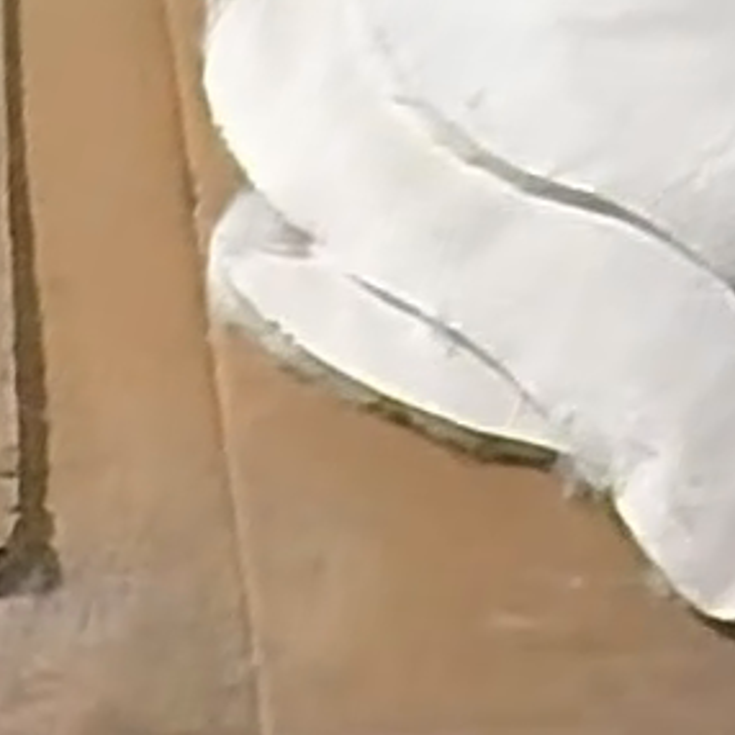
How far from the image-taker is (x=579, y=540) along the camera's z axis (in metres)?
0.528

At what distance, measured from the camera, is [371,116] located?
0.593 m

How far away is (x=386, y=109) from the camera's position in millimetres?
592

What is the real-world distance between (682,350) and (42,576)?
0.197 metres

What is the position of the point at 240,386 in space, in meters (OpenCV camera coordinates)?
(-0.039, 0.006, 0.558)

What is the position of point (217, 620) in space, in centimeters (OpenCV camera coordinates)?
(-4.2, 7.0, 49.9)

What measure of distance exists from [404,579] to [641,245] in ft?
0.410

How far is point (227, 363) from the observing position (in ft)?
1.850

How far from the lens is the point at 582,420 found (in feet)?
1.769

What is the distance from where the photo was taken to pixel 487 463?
1.780 ft

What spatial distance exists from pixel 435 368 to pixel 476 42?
108mm

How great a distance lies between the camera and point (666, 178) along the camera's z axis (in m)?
0.550

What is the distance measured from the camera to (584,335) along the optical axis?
0.547 m

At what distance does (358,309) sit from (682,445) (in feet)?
0.358

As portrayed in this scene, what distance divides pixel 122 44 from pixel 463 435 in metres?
0.224

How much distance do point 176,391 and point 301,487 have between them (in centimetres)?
5.5

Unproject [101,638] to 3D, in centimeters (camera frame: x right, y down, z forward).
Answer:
(-7.3, 7.4, 48.8)

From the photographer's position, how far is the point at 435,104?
0.586 m
